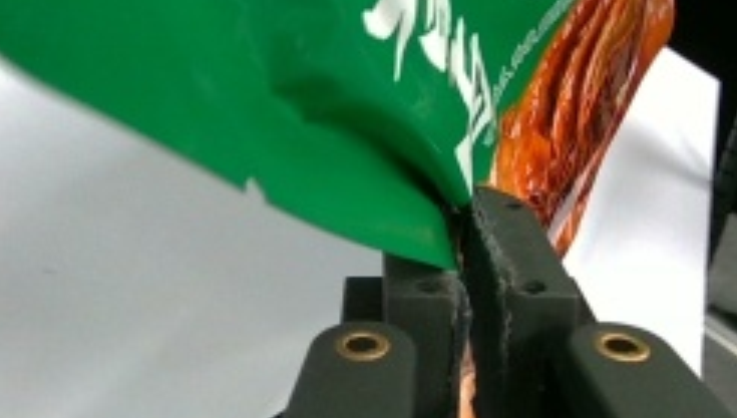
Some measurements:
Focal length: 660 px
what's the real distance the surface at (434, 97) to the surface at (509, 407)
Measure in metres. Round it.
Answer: Around 0.04 metres.
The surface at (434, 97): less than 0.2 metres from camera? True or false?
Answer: True.
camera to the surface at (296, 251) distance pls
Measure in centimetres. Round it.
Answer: Around 20 centimetres.
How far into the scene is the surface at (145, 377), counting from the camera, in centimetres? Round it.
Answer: Around 16 centimetres.
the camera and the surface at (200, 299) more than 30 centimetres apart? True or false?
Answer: False.
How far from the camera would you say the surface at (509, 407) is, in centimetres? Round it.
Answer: Around 8 centimetres.
